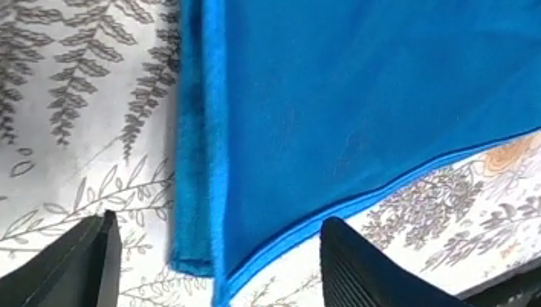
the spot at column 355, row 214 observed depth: 9.3 inches
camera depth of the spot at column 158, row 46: 5.7 inches
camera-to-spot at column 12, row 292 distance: 3.7 inches
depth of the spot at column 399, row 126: 8.8 inches
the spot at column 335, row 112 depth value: 7.8 inches
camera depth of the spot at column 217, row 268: 7.6 inches
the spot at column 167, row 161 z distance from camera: 6.6 inches
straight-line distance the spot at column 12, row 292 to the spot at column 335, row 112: 4.8 inches
